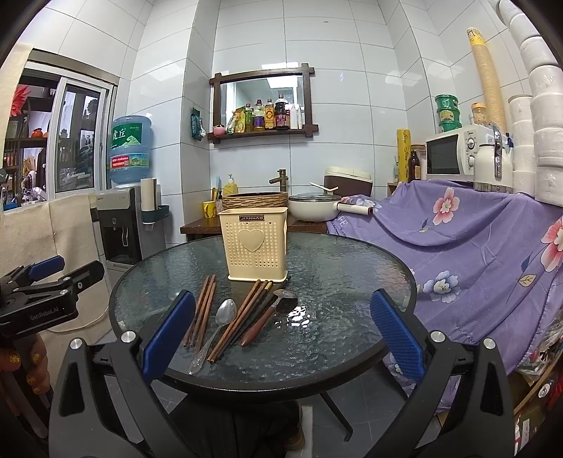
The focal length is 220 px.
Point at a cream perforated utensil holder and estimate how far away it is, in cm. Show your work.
Location: (255, 239)
Endpoints: (224, 244), (285, 244)
Size in pixels = 285 − 224 = 61 px
True size ≈ 13.4 cm
Distance = focal length × true size / size in pixels = 220 × 13.4 / 61 = 48.3 cm
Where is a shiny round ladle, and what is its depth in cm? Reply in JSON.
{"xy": [225, 314], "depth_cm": 32.2}
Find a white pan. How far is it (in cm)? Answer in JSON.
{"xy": [313, 207], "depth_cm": 104.0}
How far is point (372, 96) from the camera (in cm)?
127.2
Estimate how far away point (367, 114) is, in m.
1.312
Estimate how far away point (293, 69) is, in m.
1.249
